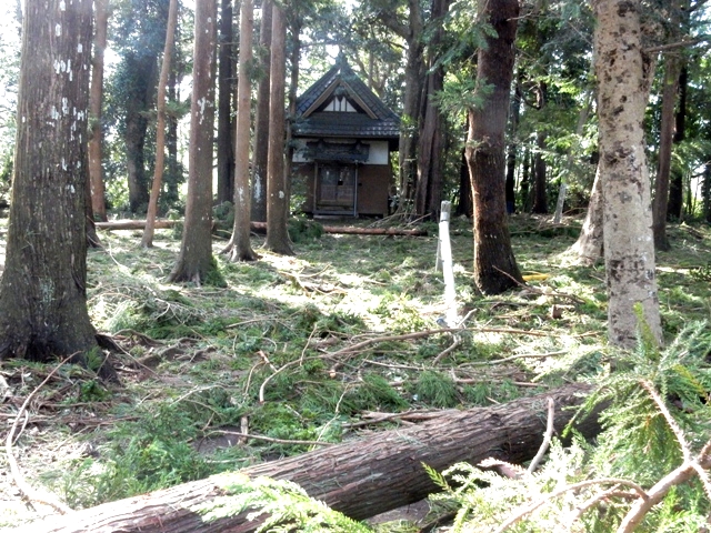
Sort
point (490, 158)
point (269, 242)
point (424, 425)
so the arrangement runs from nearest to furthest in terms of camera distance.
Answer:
point (424, 425) < point (490, 158) < point (269, 242)

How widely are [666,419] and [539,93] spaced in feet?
77.7

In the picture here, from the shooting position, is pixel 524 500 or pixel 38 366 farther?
pixel 38 366

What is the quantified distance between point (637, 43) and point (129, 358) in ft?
18.3

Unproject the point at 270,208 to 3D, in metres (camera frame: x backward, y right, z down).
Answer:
(-17.23, -2.16, -1.49)

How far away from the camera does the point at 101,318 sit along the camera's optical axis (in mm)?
8461

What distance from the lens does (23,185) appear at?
19.4ft

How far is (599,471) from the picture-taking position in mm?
2127

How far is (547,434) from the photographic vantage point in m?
3.23

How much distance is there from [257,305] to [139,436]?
5566mm

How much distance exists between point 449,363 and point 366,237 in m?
14.9

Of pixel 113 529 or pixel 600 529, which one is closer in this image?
pixel 600 529

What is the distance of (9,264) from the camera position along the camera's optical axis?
6000 mm

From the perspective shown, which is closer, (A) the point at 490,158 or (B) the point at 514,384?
(B) the point at 514,384

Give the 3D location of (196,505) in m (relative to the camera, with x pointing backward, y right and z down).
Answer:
(-2.55, -0.60, 0.90)

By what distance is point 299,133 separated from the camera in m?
30.4

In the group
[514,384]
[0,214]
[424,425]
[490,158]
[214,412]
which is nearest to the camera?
[424,425]

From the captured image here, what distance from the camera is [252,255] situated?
50.7 feet

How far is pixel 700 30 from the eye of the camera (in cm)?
1336

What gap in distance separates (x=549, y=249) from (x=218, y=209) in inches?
421

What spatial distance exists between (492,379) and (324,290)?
18.4 feet

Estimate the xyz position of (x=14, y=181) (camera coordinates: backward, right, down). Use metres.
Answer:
(-5.99, -3.01, -0.75)

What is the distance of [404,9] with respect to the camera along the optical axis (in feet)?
96.0
